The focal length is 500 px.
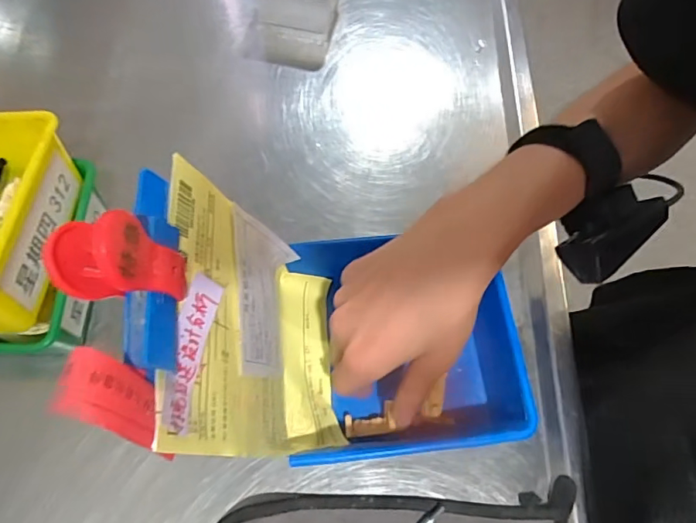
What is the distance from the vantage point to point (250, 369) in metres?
0.289

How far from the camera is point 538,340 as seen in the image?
16.47 inches

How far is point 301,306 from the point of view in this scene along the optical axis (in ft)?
1.324

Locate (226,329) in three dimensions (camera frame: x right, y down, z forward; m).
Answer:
(-0.066, 0.037, 0.271)

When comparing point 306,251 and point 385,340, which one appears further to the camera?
point 306,251

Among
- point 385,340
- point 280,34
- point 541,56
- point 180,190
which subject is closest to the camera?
point 180,190

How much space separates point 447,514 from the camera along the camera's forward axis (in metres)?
0.361

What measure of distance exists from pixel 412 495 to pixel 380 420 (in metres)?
0.059

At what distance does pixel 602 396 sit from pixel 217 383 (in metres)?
0.306

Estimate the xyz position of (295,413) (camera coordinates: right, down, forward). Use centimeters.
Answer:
(-3.8, 11.0, 36.0)

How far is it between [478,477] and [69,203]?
371 mm

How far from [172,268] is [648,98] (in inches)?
12.39

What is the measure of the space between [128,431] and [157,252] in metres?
0.072

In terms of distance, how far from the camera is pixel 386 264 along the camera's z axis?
29.9cm

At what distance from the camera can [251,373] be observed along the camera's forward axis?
0.952ft

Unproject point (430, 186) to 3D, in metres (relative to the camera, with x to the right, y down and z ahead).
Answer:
(0.079, -0.072, 0.477)

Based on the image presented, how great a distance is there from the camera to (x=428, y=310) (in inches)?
11.07

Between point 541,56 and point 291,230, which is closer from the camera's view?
point 291,230

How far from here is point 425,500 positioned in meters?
0.365

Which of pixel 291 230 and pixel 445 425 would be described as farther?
pixel 291 230

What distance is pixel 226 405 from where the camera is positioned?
0.254 m

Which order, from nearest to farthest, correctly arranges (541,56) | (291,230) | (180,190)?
(180,190), (291,230), (541,56)

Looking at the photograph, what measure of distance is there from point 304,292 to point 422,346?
0.483 feet
